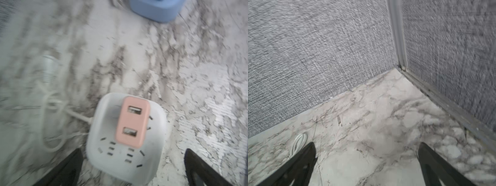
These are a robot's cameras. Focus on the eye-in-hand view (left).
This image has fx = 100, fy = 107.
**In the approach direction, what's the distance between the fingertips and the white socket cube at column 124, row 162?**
2.0 centimetres

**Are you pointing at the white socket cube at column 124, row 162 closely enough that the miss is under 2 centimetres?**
no

